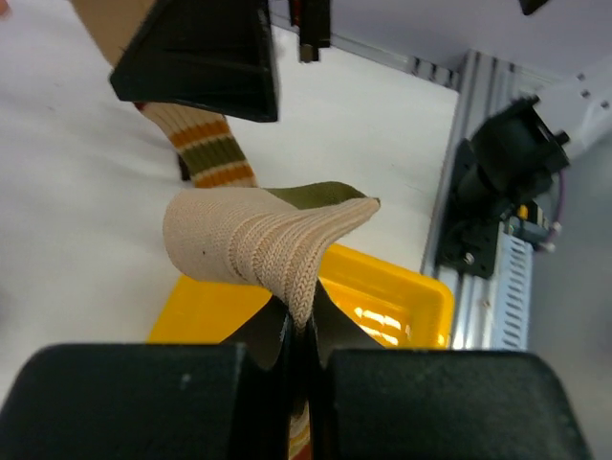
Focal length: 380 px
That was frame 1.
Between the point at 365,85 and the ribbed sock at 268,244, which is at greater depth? point at 365,85
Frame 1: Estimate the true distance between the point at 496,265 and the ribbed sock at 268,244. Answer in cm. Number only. 41.6
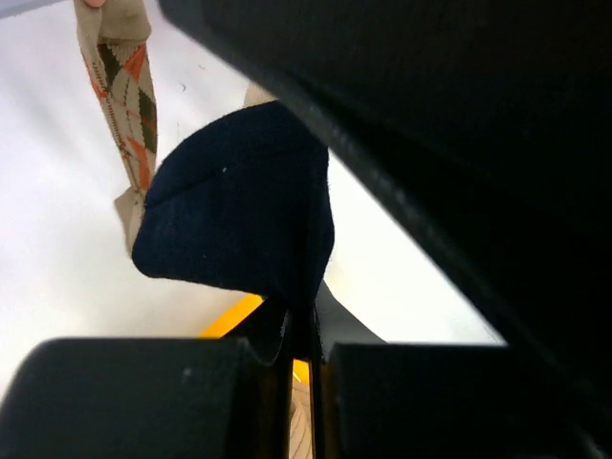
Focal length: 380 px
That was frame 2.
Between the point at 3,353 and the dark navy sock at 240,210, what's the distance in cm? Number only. 34.6
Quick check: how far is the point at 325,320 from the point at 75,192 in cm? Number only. 39.2
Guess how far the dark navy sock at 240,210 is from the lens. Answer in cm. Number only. 10.0
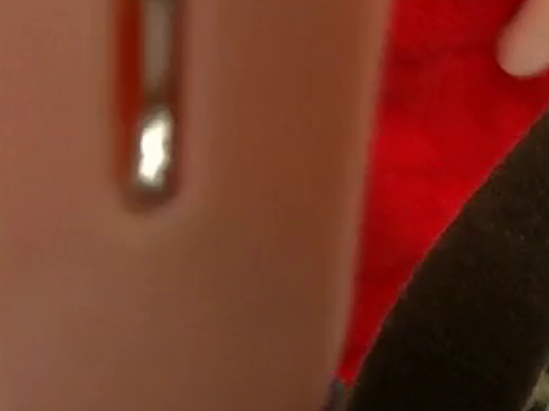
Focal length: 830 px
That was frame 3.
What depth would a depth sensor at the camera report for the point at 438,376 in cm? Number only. 8.8
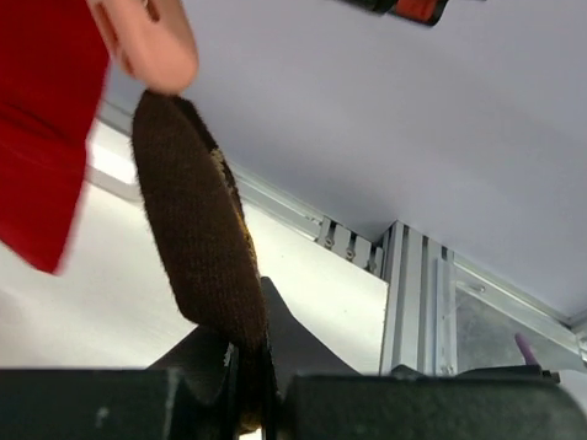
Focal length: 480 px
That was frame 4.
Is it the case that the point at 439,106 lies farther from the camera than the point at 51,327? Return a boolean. true
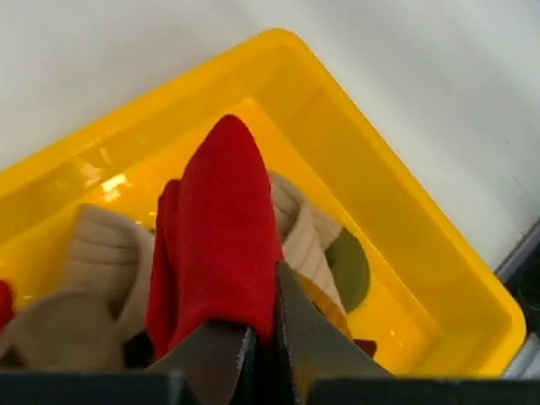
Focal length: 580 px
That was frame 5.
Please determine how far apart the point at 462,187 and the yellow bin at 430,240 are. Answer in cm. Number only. 11.0
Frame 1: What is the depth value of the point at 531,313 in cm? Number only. 43.2
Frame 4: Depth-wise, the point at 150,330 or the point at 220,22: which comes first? point at 150,330
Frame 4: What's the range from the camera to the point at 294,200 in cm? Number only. 59.6
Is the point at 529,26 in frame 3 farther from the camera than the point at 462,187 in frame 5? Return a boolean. false
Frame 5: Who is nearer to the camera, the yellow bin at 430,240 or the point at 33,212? point at 33,212
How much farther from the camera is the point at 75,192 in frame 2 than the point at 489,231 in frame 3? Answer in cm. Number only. 29.9
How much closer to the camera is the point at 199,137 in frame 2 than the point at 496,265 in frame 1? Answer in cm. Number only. 34.5
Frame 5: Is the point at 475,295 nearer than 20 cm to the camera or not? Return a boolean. false
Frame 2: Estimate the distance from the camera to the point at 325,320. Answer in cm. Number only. 9.1
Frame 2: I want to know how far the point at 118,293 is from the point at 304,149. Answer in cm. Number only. 32.9
